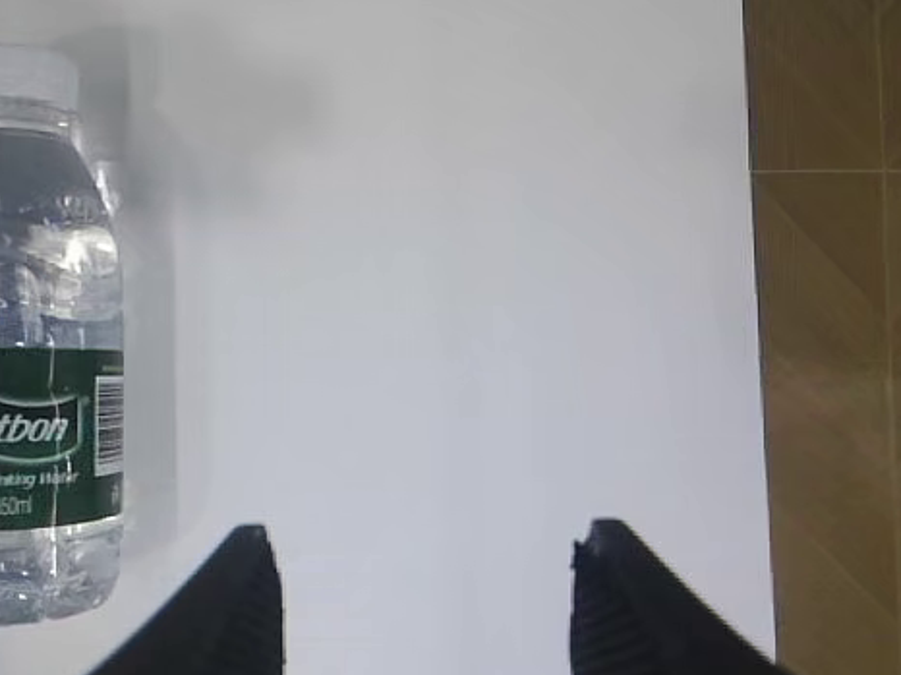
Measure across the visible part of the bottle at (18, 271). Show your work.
Actual span ≈ 17.6 cm
Edge pixels: (18, 51), (18, 623)
Apparent span = 623 - 51 = 572 px
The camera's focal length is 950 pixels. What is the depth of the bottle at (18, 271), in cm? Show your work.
Distance = focal length · actual span / apparent span = 950 · 17.6 / 572 = 29.2 cm
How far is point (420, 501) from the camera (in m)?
0.372
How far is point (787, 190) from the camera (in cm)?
122.6
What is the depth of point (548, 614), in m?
0.384
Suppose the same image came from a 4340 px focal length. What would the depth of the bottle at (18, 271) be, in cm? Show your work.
Distance = focal length · actual span / apparent span = 4340 · 17.6 / 572 = 133.5 cm
